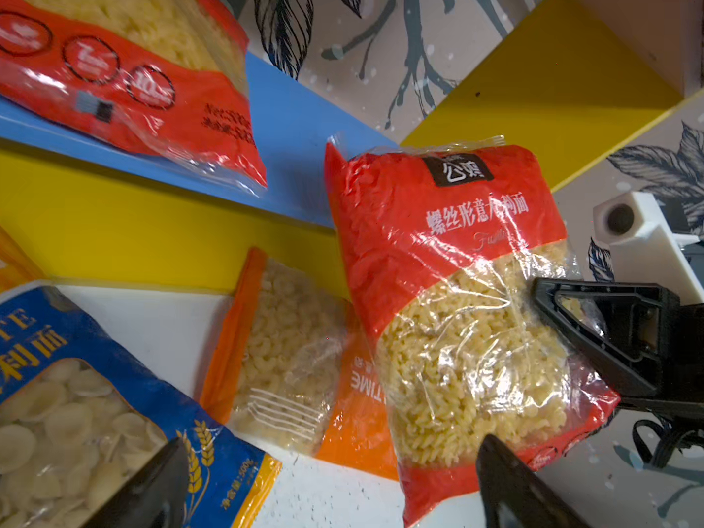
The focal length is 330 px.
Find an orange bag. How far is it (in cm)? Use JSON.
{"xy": [291, 389], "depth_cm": 30.6}
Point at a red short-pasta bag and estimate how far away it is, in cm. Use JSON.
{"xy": [449, 223], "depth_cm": 19.8}
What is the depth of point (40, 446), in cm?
17.7
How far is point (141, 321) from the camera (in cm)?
28.8
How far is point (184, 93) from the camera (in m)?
0.18
